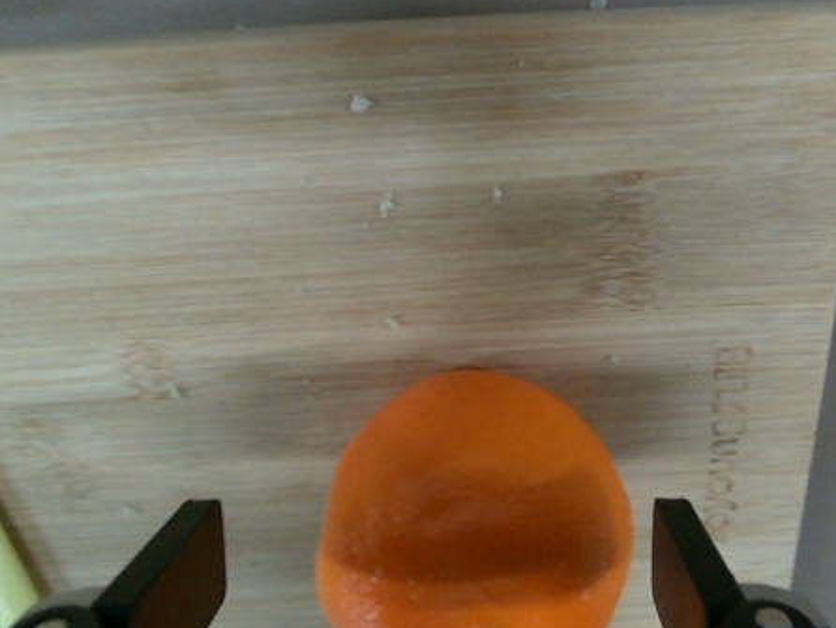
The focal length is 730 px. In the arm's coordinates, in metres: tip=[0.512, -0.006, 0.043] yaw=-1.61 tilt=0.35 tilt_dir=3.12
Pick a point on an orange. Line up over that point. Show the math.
Orange: pixel (477, 537)
Spot straight below the gripper: (440, 515)
Gap right in the picture ≈ 0.009 m
Gap up in the picture ≈ 0.010 m (as if seen from straight overhead; perspective puts the point's pixel below the landing spot)
Picture right, in the arm's axes = (cos(yaw), sin(yaw)) = (cos(-1.61), sin(-1.61)) = (-0.039, -0.999)
Picture up, in the arm's axes = (-sin(yaw), cos(yaw)) = (0.999, -0.039)
Move = gap right × picture right + gap up × picture up = 0.009 × (-0.039, -0.999) + 0.010 × (0.999, -0.039) = (0.010, -0.009) m
Goal = tip + move = (0.512, -0.006) + (0.010, -0.009) = (0.522, -0.015) m
Length of the move = √(0.010² + (-0.009)²) = 0.013 m
Lined up before moving (within 0.02 m)? 0.013 < 0.02, so yes
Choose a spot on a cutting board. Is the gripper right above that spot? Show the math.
Cutting board: pixel (182, 252)
Spot straight below the gripper: (440, 515)
Gap right in the picture ≈ -0.061 m
Gap up in the picture ≈ 0.051 m
Picture right, in the arm's axes = (cos(yaw), sin(yaw)) = (cos(-1.61), sin(-1.61)) = (-0.039, -0.999)
Picture up, in the arm's axes = (-sin(yaw), cos(yaw)) = (0.999, -0.039)
Move = gap right × picture right + gap up × picture up = -0.061 × (-0.039, -0.999) + 0.051 × (0.999, -0.039) = (0.053, 0.059) m
Goal = tip + move = (0.512, -0.006) + (0.053, 0.059) = (0.565, 0.053) m
Length of the move = √(0.053² + 0.059²) = 0.079 m
Lined up (within 0.02 m)? 0.079 ≥ 0.02, so no
